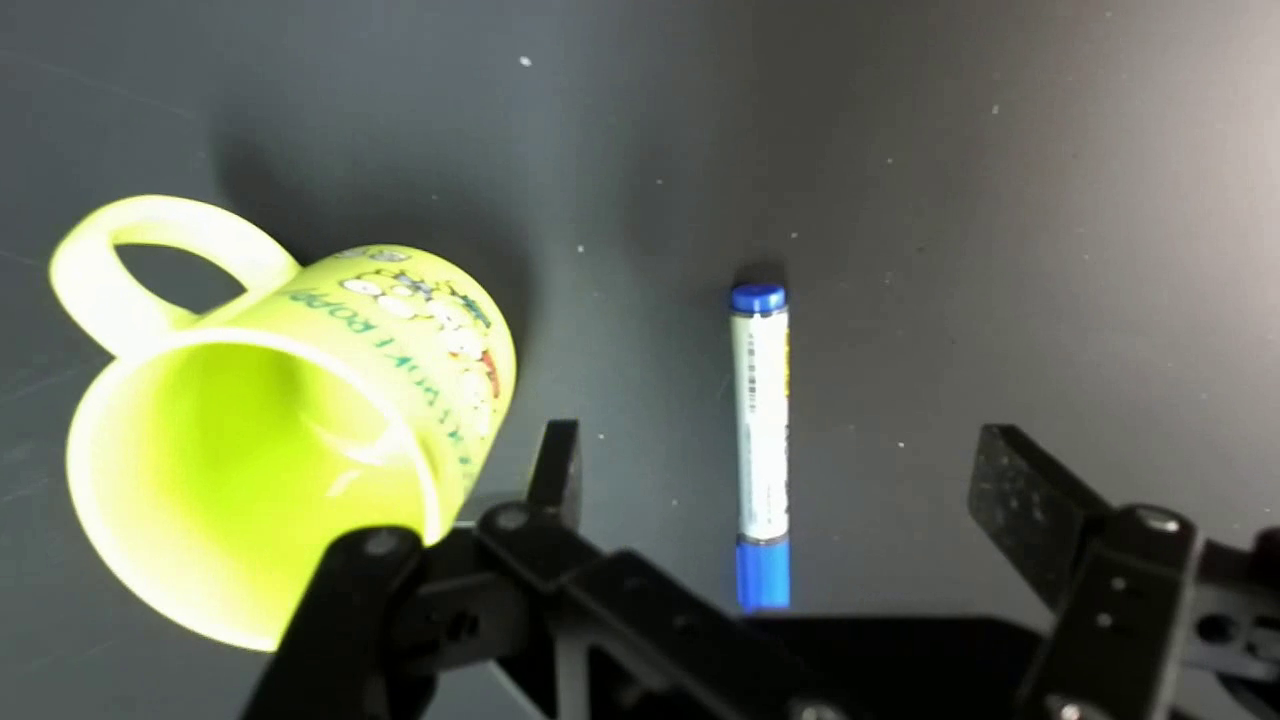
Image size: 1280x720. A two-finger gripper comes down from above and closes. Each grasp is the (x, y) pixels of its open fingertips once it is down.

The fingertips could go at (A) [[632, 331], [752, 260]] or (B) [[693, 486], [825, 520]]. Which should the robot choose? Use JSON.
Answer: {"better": "B", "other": "slips"}

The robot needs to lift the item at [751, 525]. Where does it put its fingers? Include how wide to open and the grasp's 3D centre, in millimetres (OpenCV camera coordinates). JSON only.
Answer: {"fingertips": [[705, 450], [813, 443]], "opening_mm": 38, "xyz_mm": [41, 30, 262]}

